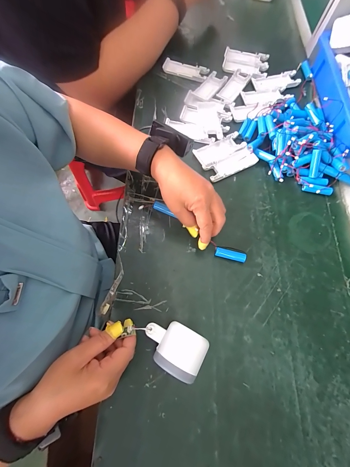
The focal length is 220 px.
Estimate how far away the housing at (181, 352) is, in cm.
29.4
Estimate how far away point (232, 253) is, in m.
0.359
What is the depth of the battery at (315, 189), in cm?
41.0
